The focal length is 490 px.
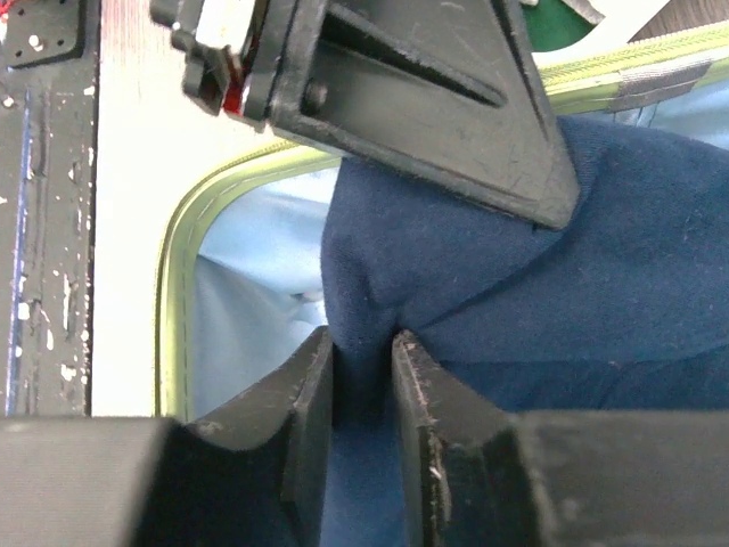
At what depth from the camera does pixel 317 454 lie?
9.2 centimetres

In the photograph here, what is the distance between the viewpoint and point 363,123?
110mm

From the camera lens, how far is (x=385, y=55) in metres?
0.107

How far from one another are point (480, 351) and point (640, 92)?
0.119 metres

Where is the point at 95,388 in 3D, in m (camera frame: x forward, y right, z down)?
(0.335, -0.183, 0.078)

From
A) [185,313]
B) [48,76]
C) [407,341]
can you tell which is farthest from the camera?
[48,76]

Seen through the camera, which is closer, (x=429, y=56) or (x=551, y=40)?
(x=429, y=56)

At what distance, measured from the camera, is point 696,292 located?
15.7 cm

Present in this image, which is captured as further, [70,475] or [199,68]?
[199,68]

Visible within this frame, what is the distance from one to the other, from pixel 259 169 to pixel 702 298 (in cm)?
16.9

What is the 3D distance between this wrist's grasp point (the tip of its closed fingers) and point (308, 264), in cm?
12.0

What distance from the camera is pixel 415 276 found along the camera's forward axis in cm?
13.4

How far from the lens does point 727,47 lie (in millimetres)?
169

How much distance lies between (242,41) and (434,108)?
50mm

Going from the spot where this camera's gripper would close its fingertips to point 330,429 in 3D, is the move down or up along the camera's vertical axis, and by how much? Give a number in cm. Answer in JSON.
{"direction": "down", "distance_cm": 2.0}

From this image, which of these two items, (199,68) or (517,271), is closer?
(199,68)

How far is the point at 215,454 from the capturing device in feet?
0.138

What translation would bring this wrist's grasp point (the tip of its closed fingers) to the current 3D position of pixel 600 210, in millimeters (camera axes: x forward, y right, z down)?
(5, 76, -40)

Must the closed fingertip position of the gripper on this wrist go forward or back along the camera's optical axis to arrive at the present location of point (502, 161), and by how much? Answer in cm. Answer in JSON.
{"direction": "back", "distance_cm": 2.7}

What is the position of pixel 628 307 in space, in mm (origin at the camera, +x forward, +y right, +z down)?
(156, 85, 11)

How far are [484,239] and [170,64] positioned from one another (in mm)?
342

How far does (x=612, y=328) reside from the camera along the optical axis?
0.156 m

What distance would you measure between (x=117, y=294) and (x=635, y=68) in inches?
13.09

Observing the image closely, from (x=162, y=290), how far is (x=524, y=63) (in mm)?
158

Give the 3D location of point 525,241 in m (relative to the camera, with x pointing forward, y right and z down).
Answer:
(0.137, 0.045, -0.009)

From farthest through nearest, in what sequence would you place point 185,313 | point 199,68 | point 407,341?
point 185,313, point 407,341, point 199,68

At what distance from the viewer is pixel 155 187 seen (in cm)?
36.0
